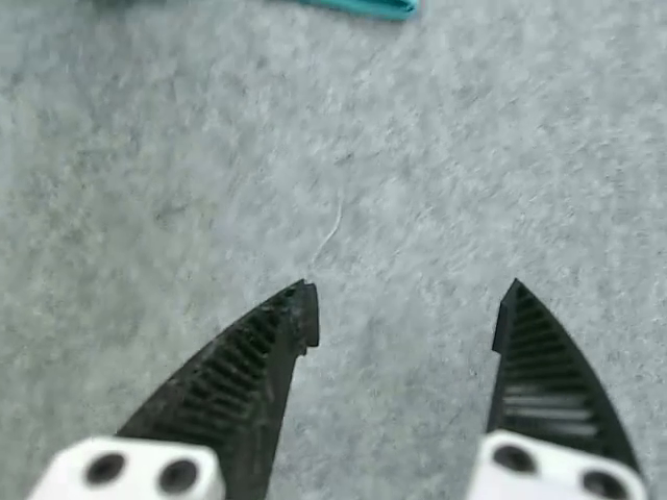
Q1. Depth reading at the spot at pixel (x=351, y=88), in cm?
A1. Roughly 20.5 cm.

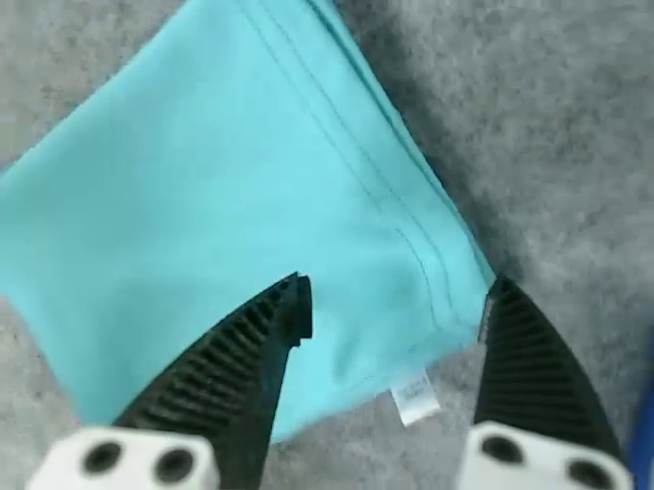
Q2. Depth reading at the small white label at pixel (x=414, y=396), in cm?
A2. Roughly 18.0 cm.

